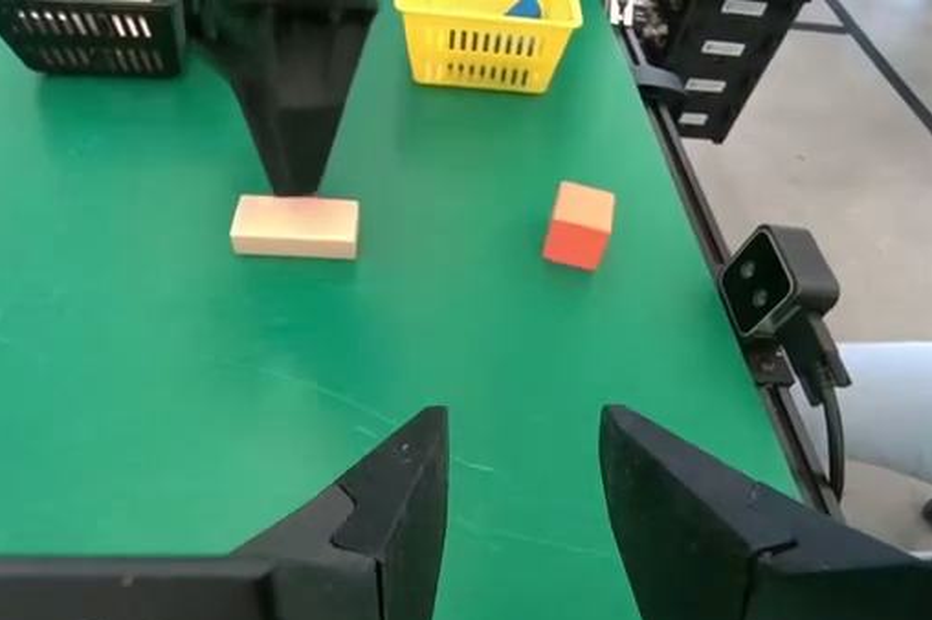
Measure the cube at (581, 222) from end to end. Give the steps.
Actual size ≈ 4.0 cm
Opposite edges: (571, 264), (590, 187)
Size in the image = √((590 - 571)² + (264 - 187)²) = 79 px
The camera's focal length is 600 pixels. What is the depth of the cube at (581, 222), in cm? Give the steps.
Depth = focal length × actual size / size in the image = 600 × 4.0 / 79 = 30.4 cm
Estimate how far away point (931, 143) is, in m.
2.01
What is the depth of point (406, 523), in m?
0.07
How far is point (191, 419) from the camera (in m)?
0.24
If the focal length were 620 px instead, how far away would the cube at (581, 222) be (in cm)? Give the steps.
Depth = focal length × actual size / size in the image = 620 × 4.0 / 79 = 31.4 cm
